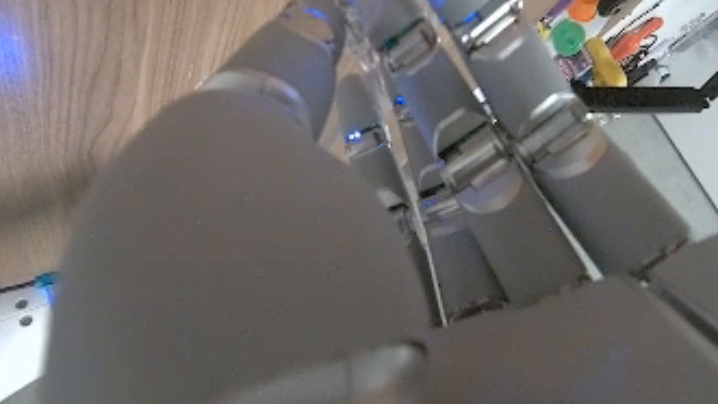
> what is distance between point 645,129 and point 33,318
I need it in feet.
roughly 7.7 feet
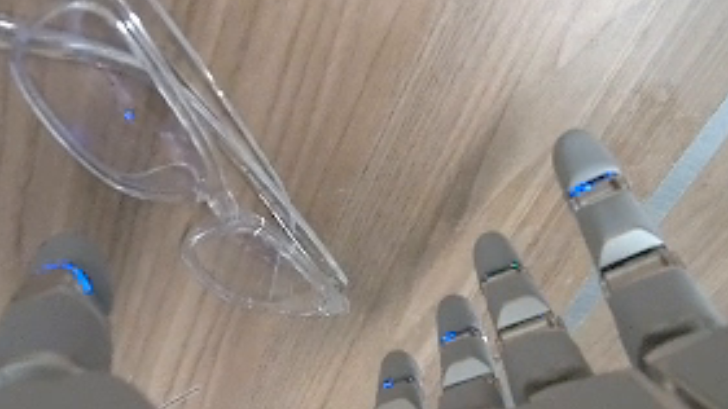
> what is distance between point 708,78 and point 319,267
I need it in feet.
roughly 0.6 feet
